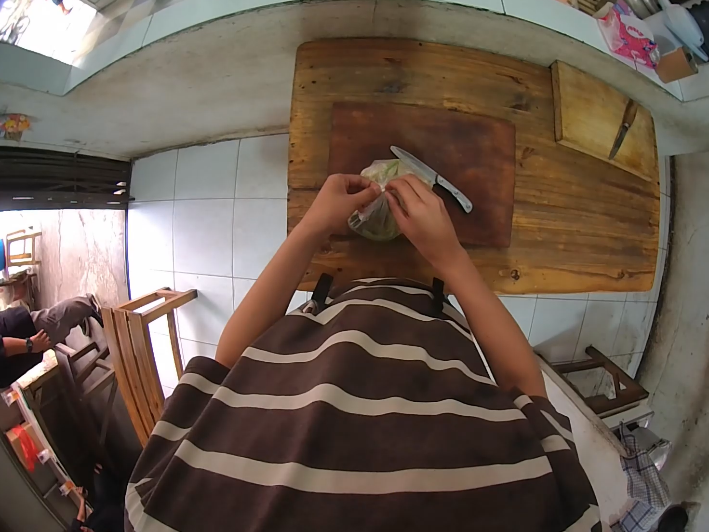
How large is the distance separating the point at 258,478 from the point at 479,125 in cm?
68.6

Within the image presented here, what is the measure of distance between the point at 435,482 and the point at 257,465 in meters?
0.13

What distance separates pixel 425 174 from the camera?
22.48 inches

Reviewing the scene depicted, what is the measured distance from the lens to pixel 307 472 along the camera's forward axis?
0.17m

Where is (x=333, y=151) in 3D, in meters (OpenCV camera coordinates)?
(-0.046, -0.238, 0.586)

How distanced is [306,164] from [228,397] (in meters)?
0.49

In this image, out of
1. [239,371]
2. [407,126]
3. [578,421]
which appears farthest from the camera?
[578,421]

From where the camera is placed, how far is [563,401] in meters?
0.97

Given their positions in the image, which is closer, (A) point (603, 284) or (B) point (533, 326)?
(A) point (603, 284)

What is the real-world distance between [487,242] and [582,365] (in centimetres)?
143.1

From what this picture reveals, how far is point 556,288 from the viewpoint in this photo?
0.63 metres

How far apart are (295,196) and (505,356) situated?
500mm

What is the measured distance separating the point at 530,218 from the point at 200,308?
164.9 centimetres

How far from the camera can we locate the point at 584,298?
1.39m

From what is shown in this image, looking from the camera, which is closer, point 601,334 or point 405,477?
point 405,477

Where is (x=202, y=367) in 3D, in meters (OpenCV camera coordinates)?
(-0.178, 0.116, 0.297)

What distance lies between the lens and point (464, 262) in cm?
40.6

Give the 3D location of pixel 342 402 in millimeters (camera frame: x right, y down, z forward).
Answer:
(-11, 117, 235)

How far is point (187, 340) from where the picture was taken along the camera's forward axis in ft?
5.16

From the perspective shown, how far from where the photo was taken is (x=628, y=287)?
0.63m

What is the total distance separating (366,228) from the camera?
542 mm

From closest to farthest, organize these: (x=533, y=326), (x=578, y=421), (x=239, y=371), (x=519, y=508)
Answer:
(x=519, y=508) < (x=239, y=371) < (x=578, y=421) < (x=533, y=326)

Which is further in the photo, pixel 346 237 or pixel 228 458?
pixel 346 237
